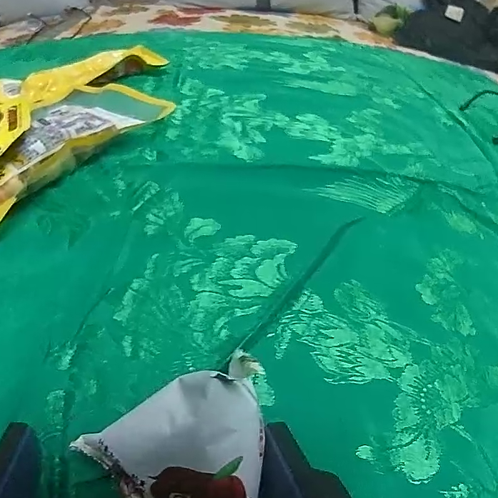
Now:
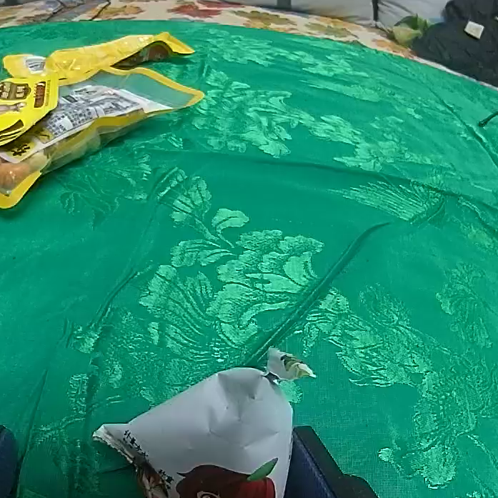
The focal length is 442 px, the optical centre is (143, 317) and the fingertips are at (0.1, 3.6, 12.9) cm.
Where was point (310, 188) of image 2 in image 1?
[284, 190]
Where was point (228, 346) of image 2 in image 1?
[200, 354]
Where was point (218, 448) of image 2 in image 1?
[180, 449]
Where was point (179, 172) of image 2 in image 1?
[152, 185]
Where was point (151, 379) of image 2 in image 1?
[124, 391]
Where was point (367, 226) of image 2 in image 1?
[342, 222]
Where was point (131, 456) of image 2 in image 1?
[108, 464]
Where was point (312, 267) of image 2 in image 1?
[285, 269]
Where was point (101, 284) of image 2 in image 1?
[77, 302]
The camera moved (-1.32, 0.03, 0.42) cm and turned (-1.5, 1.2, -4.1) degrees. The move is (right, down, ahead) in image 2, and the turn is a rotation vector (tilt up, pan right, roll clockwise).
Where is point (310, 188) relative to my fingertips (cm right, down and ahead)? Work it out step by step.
In image 1: (284, 190)
Lens distortion: too large to triangulate
Depth by eye ≈ 21.1 cm
Right of the camera ≈ 8.7 cm
Down from the camera ≈ -6.7 cm
Offset = (right, down, depth) - fingertips = (8.7, -6.7, 21.1) - (0.1, 3.6, 12.9) = (8.6, -10.3, 8.2) cm
Is that point where the fingertips would close? no
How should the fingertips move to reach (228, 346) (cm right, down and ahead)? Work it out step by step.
In image 1: (200, 354)
Lens distortion: small
With the camera's turn undone = (200, 354) rotated by (1.5, -1.2, 4.1) degrees = (188, 346)
Shift in x = 188 - 228 = -40 px
Pixels from centre = 188 - 143 = 45 px
Depth = (focal length * move right - pixels from centre * move ahead) / shift = (442 * (-1.32) - 45 * 0.42) / (-40) = (-583.44 - 18.9) / (-40) = -602.34 / (-40) = 15.1 cm
Right of the camera = (x - centre x) * depth / focal length = (228 - 143) * 15.1 / 442 = 2.9 cm
Down from the camera = (y - centre y) * depth / focal length = (346 - 317) * 15.1 / 442 = 1.0 cm
Offset = (right, down, depth) - fingertips = (2.9, 1.0, 15.1) - (0.1, 3.6, 12.9) = (2.8, -2.6, 2.2) cm
Is that point where the fingertips would close? no
